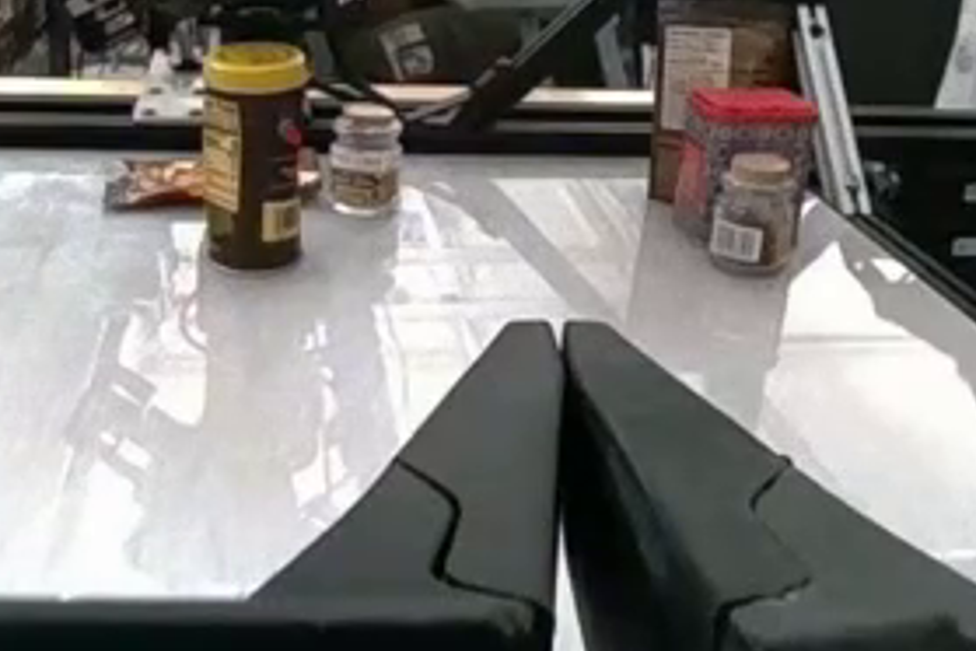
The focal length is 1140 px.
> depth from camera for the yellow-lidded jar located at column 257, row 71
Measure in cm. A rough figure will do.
54 cm
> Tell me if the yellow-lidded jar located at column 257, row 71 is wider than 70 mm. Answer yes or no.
no
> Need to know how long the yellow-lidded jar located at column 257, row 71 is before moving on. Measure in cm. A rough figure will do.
11 cm
